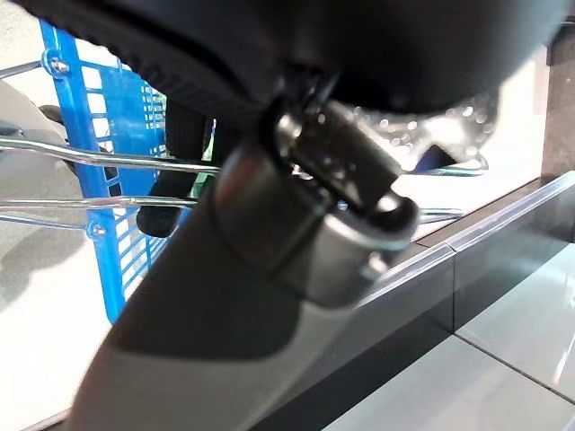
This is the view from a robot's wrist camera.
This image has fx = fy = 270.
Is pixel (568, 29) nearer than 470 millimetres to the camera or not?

no

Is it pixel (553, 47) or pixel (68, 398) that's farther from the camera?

pixel (553, 47)

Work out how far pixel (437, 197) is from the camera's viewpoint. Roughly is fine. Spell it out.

eight hundred eighty-six millimetres

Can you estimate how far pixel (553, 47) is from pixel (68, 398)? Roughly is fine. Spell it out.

one thousand seven hundred ninety-six millimetres

